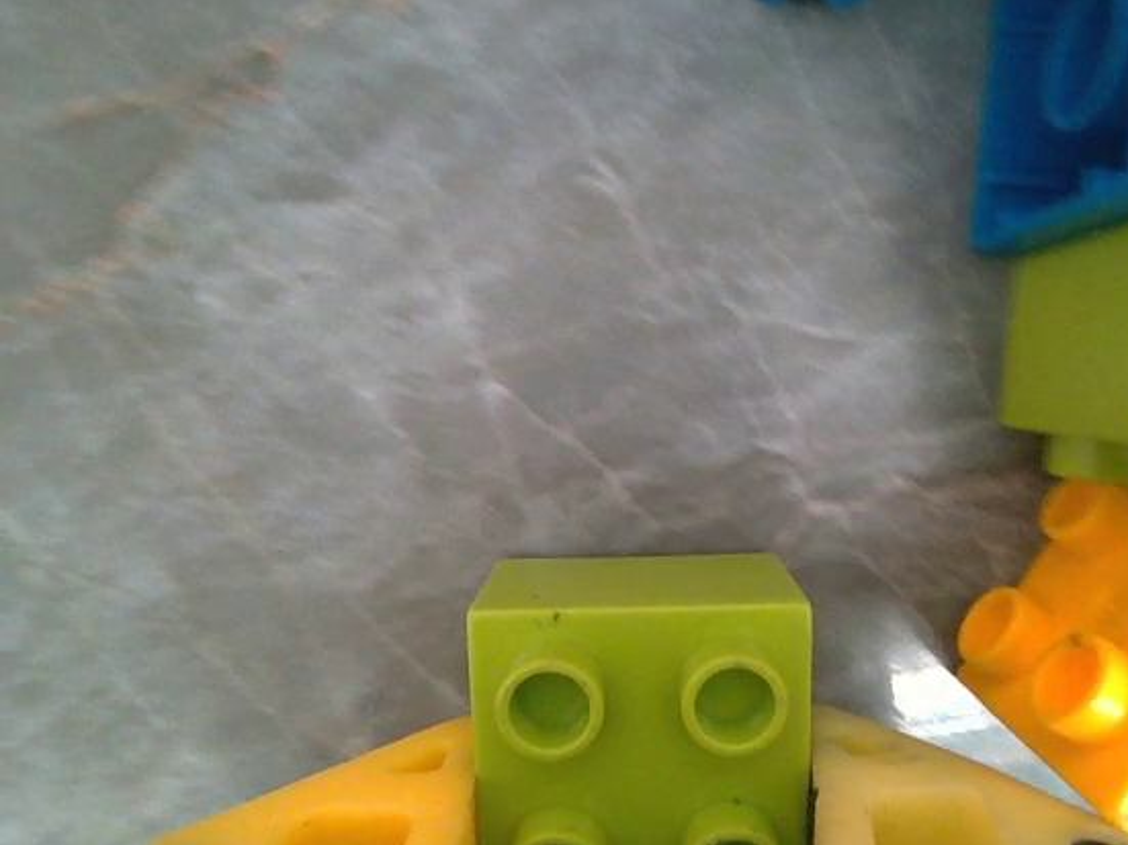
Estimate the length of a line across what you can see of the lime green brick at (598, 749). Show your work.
Actual size ~ 3.1 cm
Endpoints: (475, 749), (809, 749)
Size in the image = 809 - 475 = 334 px
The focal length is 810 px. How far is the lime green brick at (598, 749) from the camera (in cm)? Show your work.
Distance = focal length * actual size / size in the image = 810 * 3.1 / 334 = 7.5 cm
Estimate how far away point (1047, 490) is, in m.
0.093
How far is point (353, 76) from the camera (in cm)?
8.8
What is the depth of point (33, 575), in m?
0.093
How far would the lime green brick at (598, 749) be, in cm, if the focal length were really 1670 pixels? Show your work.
Distance = focal length * actual size / size in the image = 1670 * 3.1 / 334 = 15.5 cm
